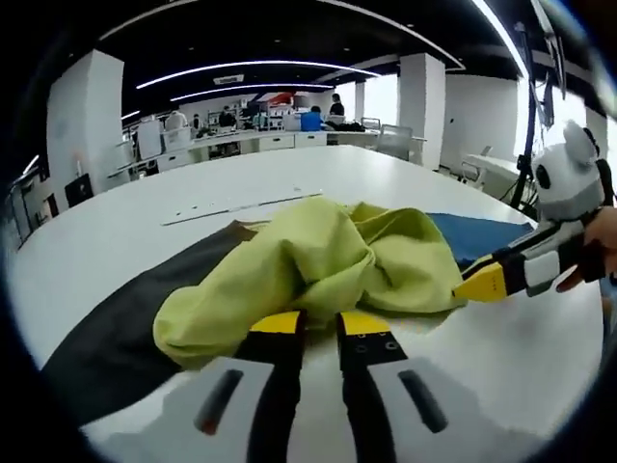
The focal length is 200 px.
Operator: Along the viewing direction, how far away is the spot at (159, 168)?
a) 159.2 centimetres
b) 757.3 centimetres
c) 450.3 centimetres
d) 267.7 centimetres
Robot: a)
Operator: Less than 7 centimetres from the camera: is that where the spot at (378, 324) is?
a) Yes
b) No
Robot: b)
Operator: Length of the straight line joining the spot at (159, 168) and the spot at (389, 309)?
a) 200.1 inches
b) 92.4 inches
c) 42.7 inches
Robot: b)
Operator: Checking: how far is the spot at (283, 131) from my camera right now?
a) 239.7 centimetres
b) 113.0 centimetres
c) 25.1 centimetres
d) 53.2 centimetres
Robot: a)
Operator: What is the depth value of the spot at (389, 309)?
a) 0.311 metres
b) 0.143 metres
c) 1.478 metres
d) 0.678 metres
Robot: b)
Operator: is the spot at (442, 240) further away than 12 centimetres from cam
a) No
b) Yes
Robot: b)
